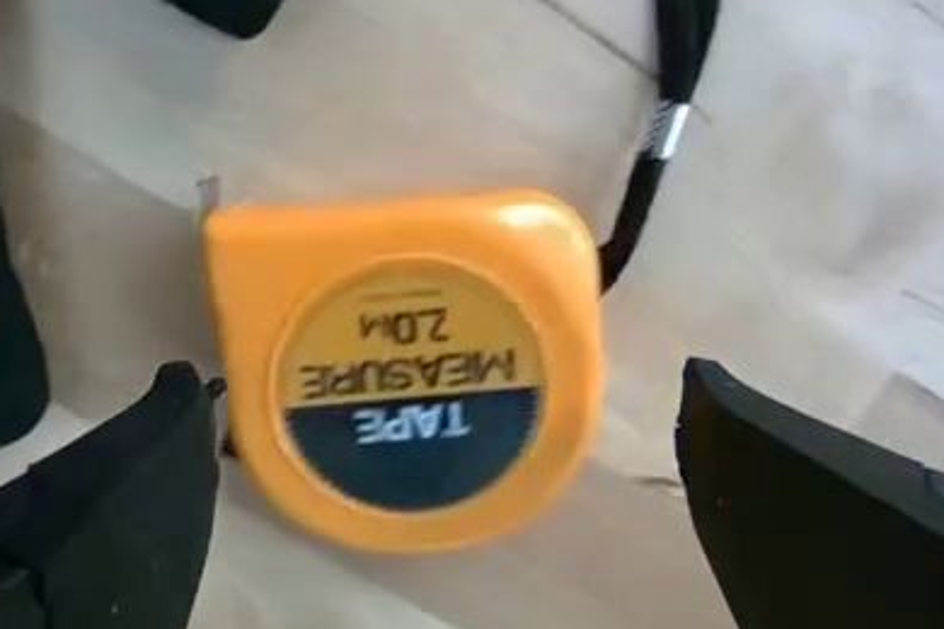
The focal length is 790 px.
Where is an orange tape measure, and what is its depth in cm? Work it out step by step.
Location: (407, 364)
Edge pixels: (227, 372), (605, 368)
Apparent span = √((605 − 227)² + (372 − 368)²) = 378 px
Actual span ≈ 6.0 cm
Distance = focal length × actual span ÷ apparent span = 790 × 6.0 ÷ 378 = 12.5 cm
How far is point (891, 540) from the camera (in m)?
0.07
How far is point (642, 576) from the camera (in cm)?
14.5
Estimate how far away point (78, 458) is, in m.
0.07
